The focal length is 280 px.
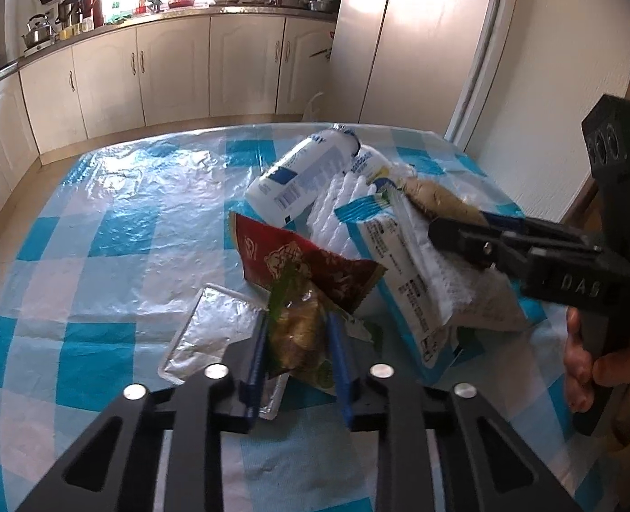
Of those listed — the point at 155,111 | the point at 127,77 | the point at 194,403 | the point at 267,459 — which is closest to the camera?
the point at 194,403

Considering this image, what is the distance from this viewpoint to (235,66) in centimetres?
122.5

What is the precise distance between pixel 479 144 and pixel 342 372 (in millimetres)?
450

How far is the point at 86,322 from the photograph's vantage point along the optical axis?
126mm

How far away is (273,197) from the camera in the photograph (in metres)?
0.178

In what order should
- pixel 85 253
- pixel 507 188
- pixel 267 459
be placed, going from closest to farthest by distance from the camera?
pixel 267 459
pixel 85 253
pixel 507 188

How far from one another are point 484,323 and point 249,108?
1691mm

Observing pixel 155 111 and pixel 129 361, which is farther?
pixel 155 111

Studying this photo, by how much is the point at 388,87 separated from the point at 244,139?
65.7cm

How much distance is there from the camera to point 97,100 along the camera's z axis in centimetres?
102.0

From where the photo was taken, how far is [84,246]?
0.532 feet

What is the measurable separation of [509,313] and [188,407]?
0.183 m

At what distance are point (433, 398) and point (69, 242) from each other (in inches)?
10.24

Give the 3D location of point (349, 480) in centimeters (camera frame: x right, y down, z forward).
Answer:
(1.8, 11.0, 10.1)

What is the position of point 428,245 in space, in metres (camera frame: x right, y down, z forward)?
(0.063, -0.005, 0.144)

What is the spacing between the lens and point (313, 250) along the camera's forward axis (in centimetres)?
13.1

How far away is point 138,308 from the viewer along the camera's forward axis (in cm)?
14.3

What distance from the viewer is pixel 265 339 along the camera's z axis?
0.099 meters

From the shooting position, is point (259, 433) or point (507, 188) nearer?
point (259, 433)

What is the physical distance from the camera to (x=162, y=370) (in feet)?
0.401

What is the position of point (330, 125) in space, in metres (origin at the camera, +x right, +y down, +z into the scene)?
(0.022, -0.170, 0.333)

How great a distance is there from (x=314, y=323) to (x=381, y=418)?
0.052 m

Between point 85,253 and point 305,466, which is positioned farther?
point 85,253
